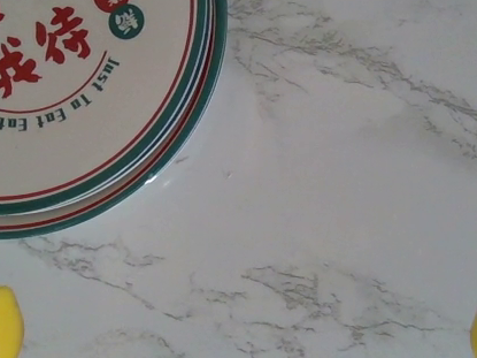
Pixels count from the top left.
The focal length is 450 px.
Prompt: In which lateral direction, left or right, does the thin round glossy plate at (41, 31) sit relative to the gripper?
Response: Left, I think.

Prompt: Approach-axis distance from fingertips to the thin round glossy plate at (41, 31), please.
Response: Around 0.141 meters forward.

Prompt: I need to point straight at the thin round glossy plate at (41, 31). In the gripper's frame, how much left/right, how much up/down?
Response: Move the gripper 0.096 meters left and 0.028 meters up.

